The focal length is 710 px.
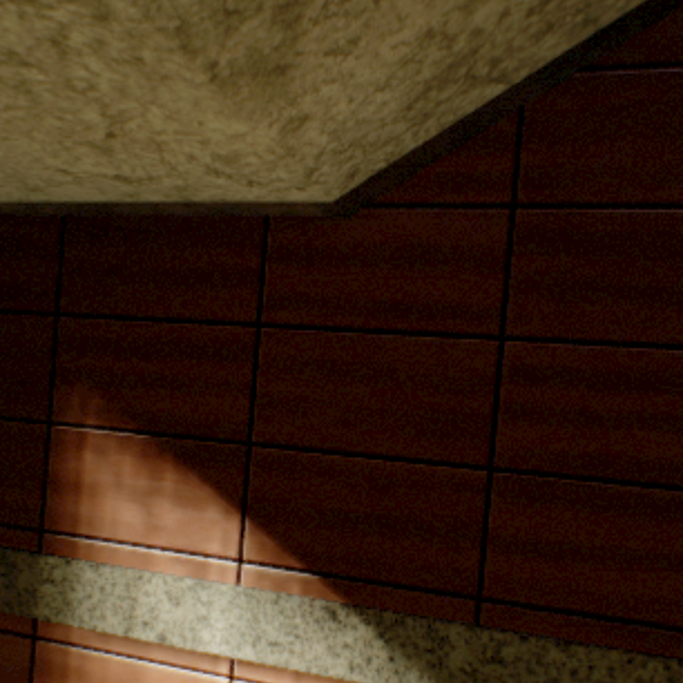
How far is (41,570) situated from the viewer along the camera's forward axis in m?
3.18

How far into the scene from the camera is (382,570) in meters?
2.77

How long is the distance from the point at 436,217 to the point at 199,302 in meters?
1.06

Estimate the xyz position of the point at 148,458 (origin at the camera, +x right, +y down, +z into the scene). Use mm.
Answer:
(-854, 530, 3112)

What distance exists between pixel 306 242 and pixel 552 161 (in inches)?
39.3

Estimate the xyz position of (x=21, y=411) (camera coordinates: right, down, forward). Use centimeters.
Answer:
(-150, 34, 332)

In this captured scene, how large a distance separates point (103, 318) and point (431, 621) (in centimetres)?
194

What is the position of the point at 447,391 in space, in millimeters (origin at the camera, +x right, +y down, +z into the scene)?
(411, 208, 2776)

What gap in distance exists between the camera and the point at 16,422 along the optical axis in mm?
3323

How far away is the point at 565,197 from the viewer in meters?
2.73

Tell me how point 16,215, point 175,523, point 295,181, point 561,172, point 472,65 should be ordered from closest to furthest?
point 472,65, point 295,181, point 561,172, point 175,523, point 16,215

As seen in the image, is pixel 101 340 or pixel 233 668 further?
pixel 101 340

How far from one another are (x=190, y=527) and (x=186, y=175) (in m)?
1.46

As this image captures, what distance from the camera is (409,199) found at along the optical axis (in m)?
2.90

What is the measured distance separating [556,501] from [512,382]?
47cm

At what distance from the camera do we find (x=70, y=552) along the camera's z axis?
318cm

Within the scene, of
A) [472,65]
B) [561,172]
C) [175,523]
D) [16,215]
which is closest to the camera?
[472,65]

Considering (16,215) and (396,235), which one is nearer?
(396,235)

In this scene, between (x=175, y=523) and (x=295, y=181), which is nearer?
(x=295, y=181)

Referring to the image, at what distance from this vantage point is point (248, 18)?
5.46ft

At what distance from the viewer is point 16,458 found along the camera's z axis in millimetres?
3305

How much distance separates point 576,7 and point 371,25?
2.66 ft

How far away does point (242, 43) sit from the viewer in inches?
67.9
